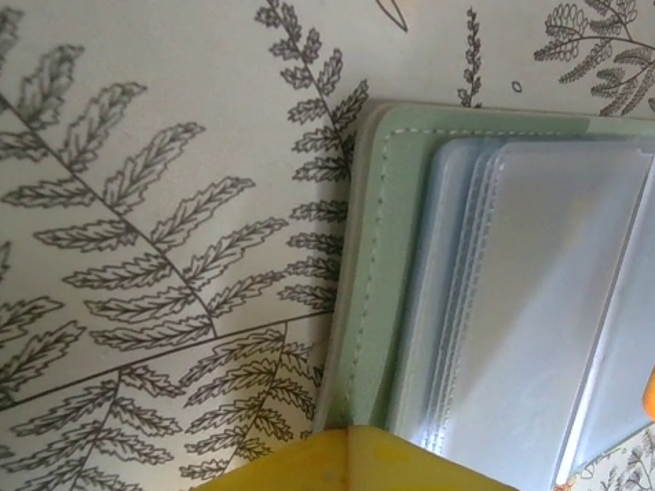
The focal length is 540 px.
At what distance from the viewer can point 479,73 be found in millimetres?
89

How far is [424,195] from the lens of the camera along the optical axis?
0.280 feet

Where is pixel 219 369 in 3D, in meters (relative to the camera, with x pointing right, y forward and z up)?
(-0.015, 0.076, -0.018)

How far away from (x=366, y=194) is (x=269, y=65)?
0.022 meters

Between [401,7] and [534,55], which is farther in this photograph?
[534,55]

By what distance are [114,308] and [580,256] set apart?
0.098m

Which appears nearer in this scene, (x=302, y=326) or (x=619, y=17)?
(x=302, y=326)

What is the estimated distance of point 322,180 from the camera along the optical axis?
77mm

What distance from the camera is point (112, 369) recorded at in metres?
0.067

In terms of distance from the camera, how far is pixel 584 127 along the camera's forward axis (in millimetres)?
108

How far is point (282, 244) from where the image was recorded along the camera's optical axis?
3.01 inches

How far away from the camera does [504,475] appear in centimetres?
13.6

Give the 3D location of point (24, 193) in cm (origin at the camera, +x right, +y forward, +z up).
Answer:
(-3.1, 5.5, 0.5)

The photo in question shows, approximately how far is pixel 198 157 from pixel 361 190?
0.078 feet

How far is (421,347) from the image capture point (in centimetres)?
9.5

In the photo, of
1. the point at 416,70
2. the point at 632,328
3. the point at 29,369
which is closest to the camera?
the point at 29,369

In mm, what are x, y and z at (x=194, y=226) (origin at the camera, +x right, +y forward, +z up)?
(-17, 68, 2)

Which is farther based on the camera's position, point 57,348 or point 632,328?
point 632,328

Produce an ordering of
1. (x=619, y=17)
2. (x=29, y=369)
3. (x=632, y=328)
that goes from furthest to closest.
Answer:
(x=632, y=328) → (x=619, y=17) → (x=29, y=369)

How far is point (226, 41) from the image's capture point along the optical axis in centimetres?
6.3

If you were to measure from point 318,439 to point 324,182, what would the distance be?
41 millimetres

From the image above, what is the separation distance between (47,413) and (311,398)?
40 mm

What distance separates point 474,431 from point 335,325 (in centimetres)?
5.4
